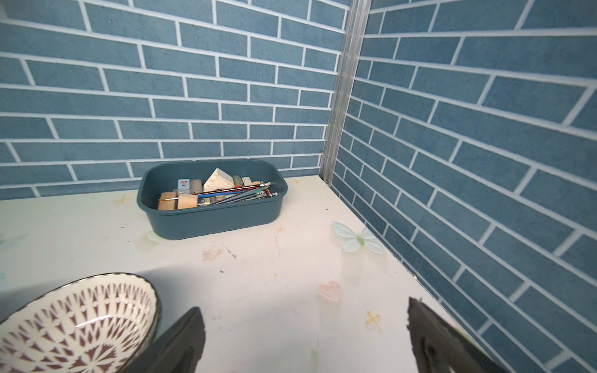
Prompt: lateral delta fingertips to the brown-lattice white bowl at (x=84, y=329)
A. right by 21 cm
B. left by 21 cm
Response: B

Prompt: Tell me the along-axis distance from the gripper's tips to the brown-lattice white bowl.
A. 6 cm
B. 1 cm
C. 3 cm
Response: A

Prompt: Check the wrist cam and decide if the hand goes up or down to aim at the brown-lattice white bowl.
A. down
B. up
Response: A

